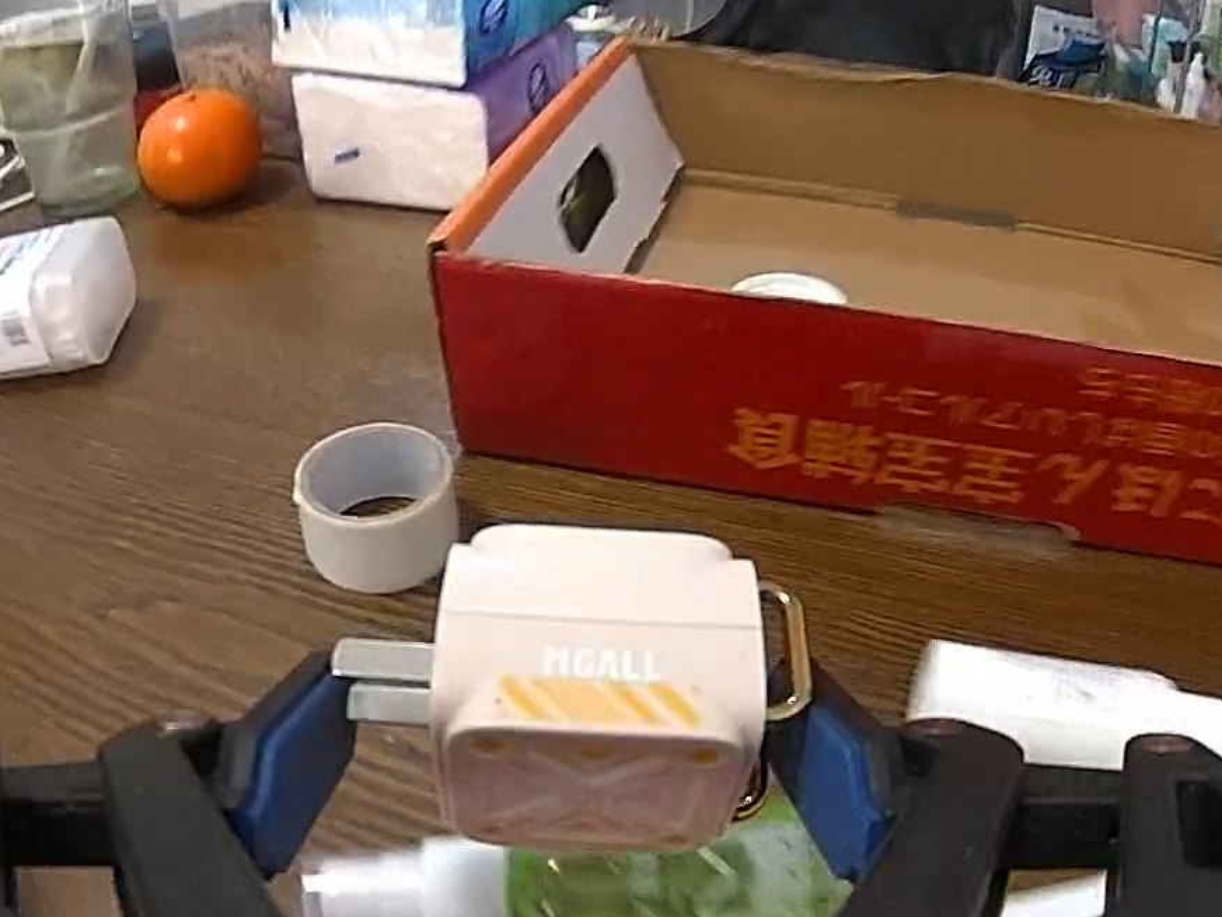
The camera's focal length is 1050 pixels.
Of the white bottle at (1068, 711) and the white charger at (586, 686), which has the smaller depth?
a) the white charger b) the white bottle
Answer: a
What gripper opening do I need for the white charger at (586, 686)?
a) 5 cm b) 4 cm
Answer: a
